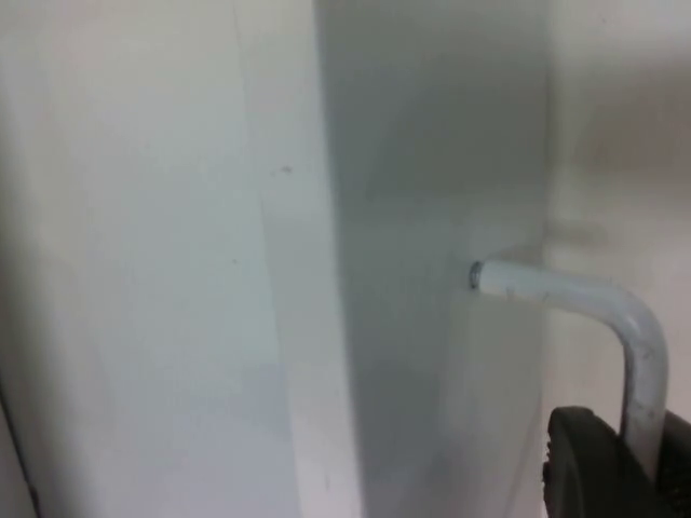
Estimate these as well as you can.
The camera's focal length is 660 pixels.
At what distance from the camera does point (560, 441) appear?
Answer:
0.111 m
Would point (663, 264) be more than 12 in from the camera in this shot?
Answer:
nope
